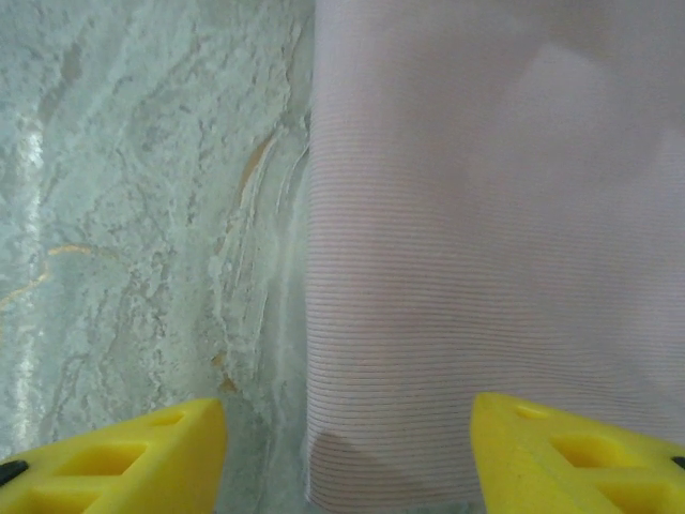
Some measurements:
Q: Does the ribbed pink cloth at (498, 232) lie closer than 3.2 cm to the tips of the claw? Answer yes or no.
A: No.
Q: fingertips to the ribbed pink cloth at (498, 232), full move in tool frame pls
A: Right by 4.8 cm; up by 2.3 cm; forward by 5.3 cm.
